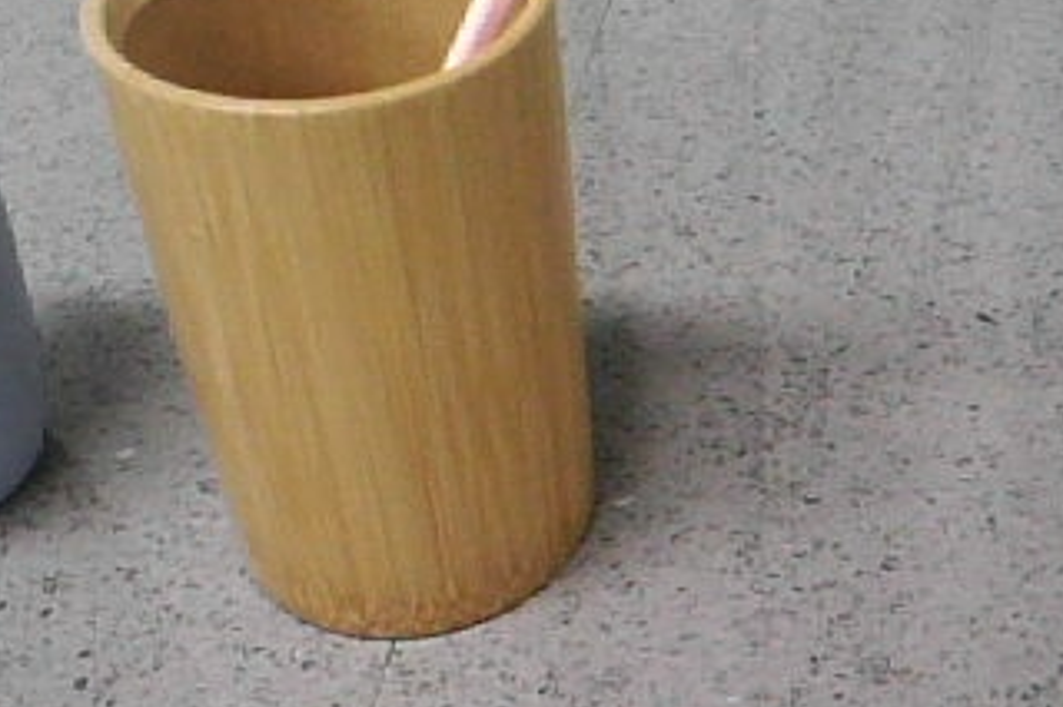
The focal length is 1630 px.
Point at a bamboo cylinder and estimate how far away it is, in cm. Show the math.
Position in the image: (360, 230)
Edges: (169, 317), (570, 196)
Size in the image = √((570 - 169)² + (317 - 196)²) = 419 px
True size ≈ 7.7 cm
Distance = focal length · true size / size in the image = 1630 · 7.7 / 419 = 30.0 cm
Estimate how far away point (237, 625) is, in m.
0.350
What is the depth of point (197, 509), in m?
0.376
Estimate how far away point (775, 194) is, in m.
0.460
